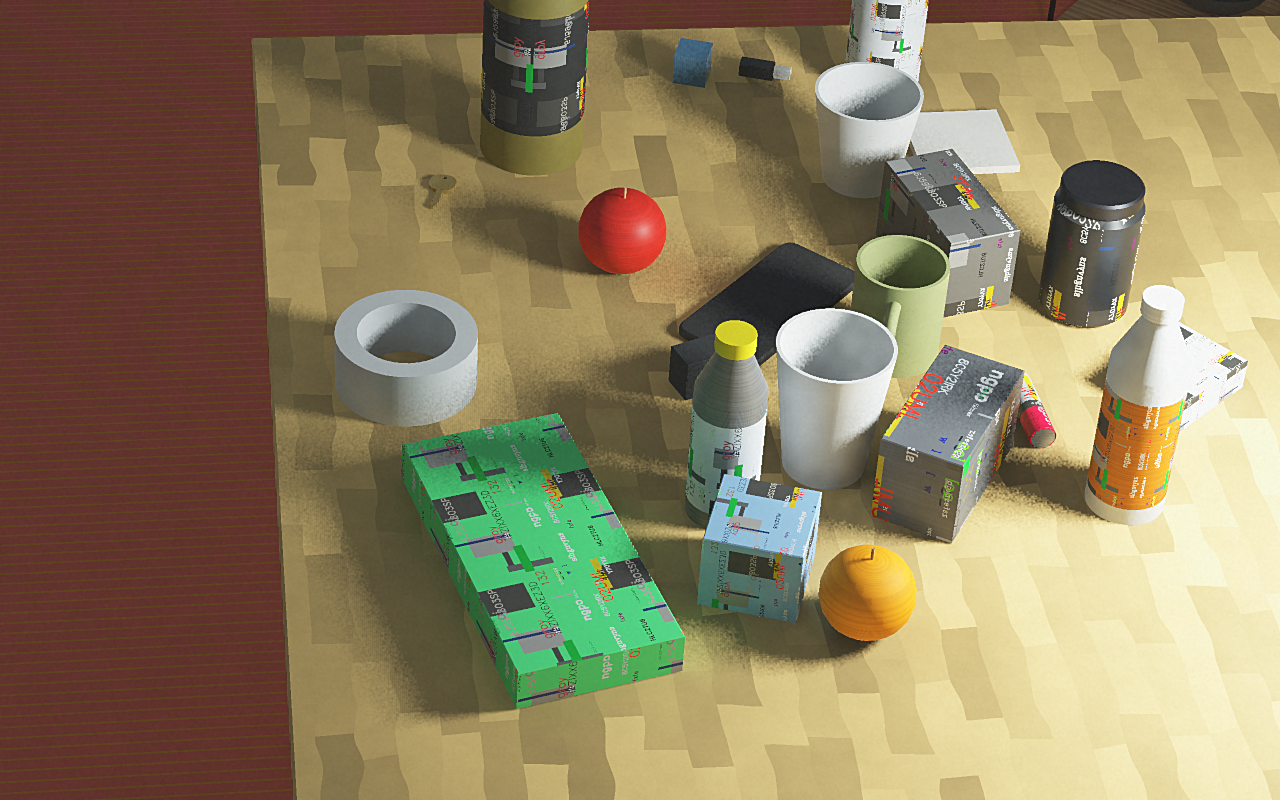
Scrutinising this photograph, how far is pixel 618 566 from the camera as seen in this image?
2.249 metres

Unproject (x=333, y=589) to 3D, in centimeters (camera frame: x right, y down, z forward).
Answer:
(-22.0, 13.6, 226.5)

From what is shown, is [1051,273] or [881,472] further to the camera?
[1051,273]

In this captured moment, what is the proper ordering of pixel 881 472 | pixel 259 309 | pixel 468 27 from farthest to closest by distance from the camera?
pixel 468 27 > pixel 259 309 > pixel 881 472

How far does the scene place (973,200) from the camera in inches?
100.66

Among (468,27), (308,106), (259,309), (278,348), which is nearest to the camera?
(278,348)

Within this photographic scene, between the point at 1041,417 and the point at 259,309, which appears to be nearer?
the point at 1041,417

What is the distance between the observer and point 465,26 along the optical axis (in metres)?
4.246

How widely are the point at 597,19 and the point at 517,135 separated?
1646 millimetres

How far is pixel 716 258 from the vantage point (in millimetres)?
2603

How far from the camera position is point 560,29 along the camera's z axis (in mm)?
2597

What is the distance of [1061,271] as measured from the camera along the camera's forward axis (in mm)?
2527

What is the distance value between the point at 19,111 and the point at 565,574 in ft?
6.563

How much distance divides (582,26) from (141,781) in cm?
96.6

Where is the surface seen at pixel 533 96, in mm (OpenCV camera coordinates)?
(-89, -253, 2632)

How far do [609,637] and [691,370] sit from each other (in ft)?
1.036

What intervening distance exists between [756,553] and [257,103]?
2.480 ft

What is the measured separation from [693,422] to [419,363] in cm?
23.3

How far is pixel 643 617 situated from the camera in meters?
2.209

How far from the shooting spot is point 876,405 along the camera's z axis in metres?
2.335

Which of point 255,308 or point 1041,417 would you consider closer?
point 1041,417

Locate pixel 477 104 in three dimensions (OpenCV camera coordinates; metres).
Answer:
(-0.142, -0.258, 2.762)

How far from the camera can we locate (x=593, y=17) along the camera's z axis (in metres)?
4.281
